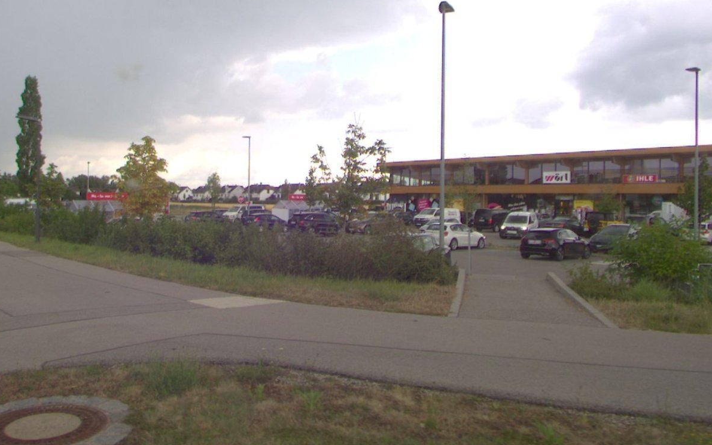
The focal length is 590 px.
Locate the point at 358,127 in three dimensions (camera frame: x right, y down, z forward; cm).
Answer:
(2, -252, 1621)

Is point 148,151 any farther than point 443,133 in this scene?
Yes

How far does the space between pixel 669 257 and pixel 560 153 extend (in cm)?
6499

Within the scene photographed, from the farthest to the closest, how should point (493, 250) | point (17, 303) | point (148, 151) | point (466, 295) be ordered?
point (493, 250), point (148, 151), point (466, 295), point (17, 303)

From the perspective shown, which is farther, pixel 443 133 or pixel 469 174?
pixel 469 174

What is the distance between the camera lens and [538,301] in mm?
9915

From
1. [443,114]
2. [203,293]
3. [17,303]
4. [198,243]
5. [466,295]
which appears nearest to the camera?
[17,303]

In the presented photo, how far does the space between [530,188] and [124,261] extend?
62.9 metres

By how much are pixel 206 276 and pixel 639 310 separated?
6682mm

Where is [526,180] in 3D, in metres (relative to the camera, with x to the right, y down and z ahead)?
(21.67, -5.26, 80.08)

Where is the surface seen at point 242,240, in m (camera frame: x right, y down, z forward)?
(-3.40, 0.52, 17.33)

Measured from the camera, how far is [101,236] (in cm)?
2280

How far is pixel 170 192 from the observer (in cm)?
2571

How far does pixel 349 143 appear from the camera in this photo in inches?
598

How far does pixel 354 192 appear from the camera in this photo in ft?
52.7

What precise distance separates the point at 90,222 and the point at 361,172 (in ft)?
49.7

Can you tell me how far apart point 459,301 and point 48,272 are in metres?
7.67

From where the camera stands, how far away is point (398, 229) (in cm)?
1174

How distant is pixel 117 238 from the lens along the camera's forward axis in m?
24.3

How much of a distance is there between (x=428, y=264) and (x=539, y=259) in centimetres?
1932

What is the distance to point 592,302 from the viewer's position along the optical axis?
9.23 m

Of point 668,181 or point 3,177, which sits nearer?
point 3,177

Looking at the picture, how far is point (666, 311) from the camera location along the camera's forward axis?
27.0 ft
